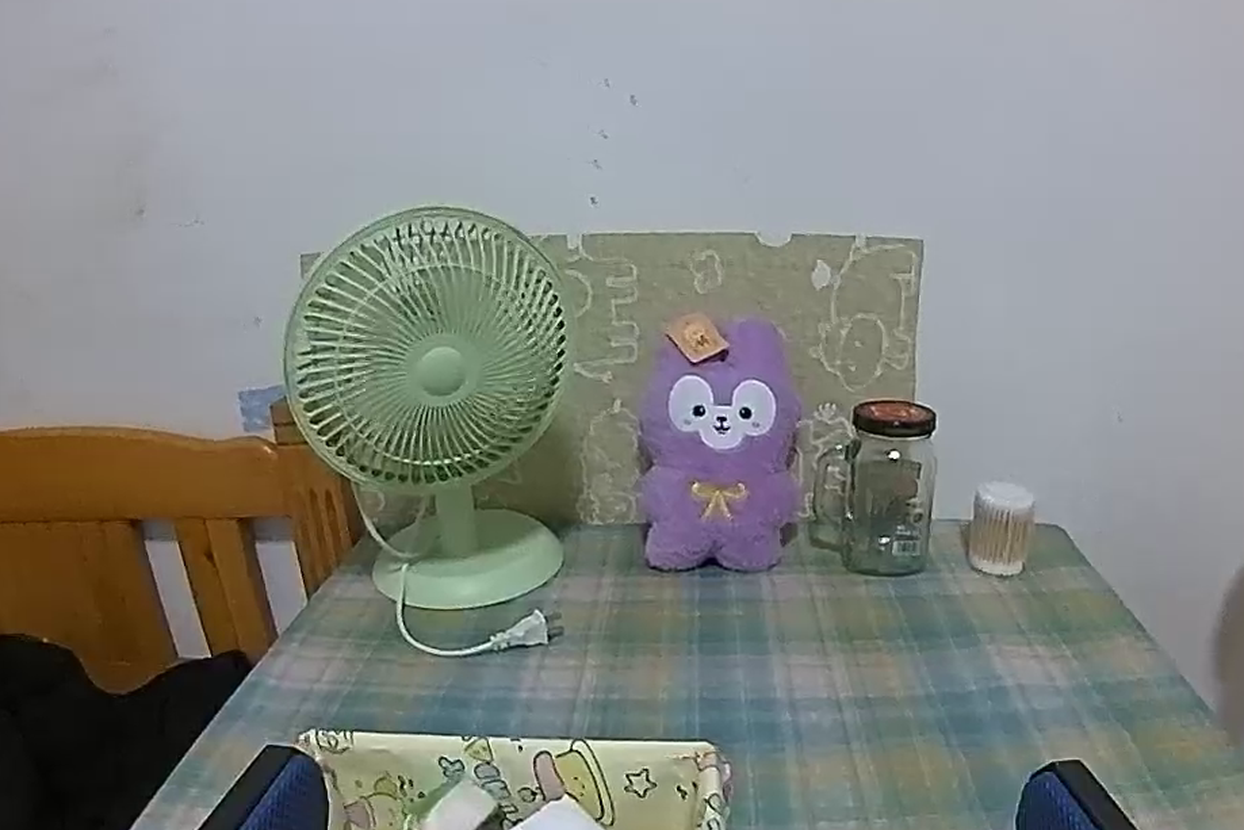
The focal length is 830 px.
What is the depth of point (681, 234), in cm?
72.9
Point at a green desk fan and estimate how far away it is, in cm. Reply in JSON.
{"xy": [436, 410], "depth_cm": 57.5}
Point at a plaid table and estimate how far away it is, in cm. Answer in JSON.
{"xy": [876, 722], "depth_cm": 52.5}
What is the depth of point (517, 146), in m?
0.698
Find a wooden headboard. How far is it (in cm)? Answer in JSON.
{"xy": [77, 519], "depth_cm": 82.9}
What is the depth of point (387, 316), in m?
0.548
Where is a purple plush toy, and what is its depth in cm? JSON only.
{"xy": [720, 451], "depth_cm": 70.1}
